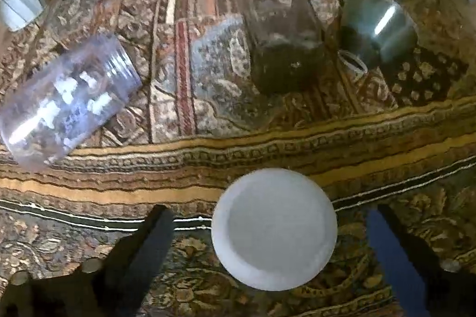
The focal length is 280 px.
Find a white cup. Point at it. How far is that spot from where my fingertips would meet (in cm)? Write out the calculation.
Where the fingertips would meet: at (270, 204), depth ≈ 13.1 cm
White cup: at (274, 230), depth ≈ 12.5 cm
Forward = object depth - fingertip depth = 12.5 - 13.1 = -0.6 cm
Right of the fingertips ≈ 0.2 cm
Down from the fingertips ≈ 1.1 cm
Straight-line distance = sqrt(forward^2 + right^2 + down^2) = sqrt((-0.6)^2 + 0.2^2 + 1.1^2) = 1.3 cm
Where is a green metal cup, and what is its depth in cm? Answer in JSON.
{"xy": [376, 30], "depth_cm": 20.9}
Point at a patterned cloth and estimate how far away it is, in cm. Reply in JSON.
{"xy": [367, 141], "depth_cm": 21.6}
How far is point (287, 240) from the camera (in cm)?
12.3
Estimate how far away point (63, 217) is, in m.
0.180
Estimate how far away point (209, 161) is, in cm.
20.6
